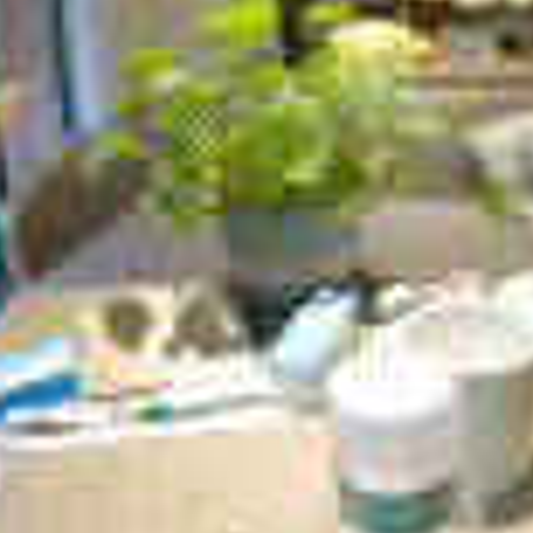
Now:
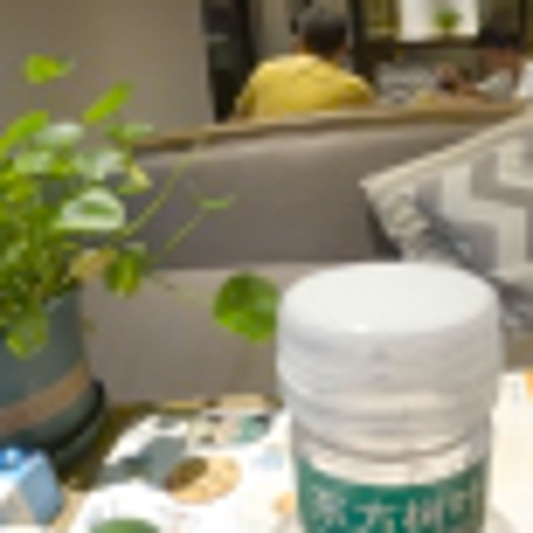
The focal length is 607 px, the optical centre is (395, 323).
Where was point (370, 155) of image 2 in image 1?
[471, 110]
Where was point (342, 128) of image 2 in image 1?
[444, 84]
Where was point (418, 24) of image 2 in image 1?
out of view
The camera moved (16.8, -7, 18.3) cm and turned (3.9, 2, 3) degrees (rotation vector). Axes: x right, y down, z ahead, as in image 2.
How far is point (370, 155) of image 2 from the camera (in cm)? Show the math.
Same point in image 1: (471, 110)
Lens distortion: too large to triangulate
Depth by eye ≈ 128.1 cm
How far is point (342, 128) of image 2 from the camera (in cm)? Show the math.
Same point in image 1: (444, 84)
Lens distortion: too large to triangulate
Depth by eye ≈ 131.2 cm
